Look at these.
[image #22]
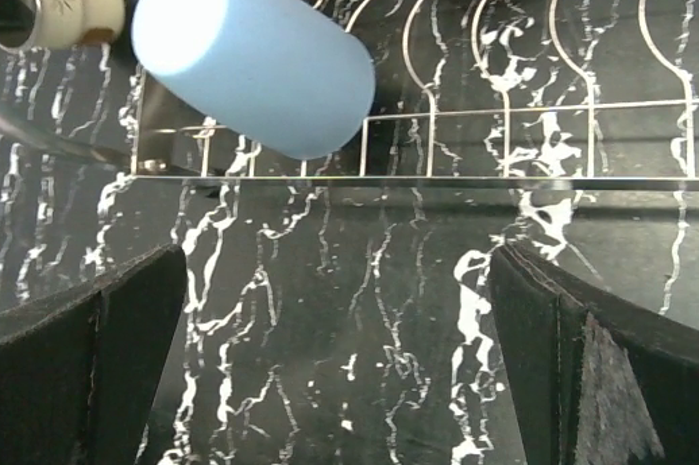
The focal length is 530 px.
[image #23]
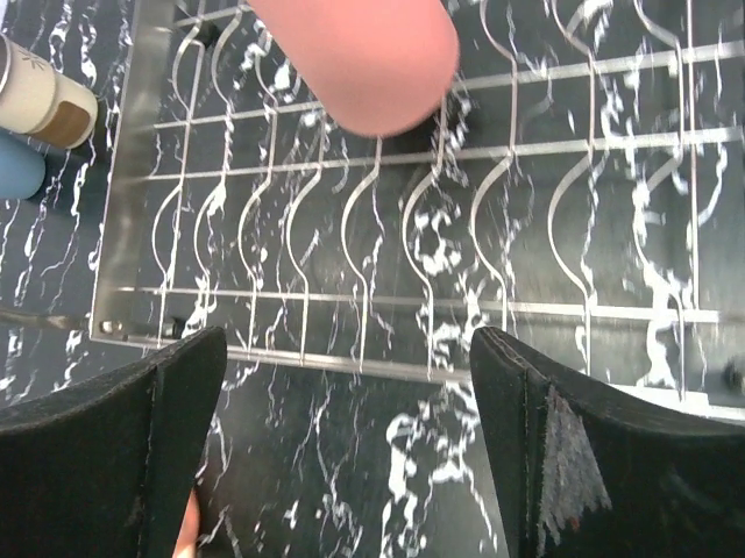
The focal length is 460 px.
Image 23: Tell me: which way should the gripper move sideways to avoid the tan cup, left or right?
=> right
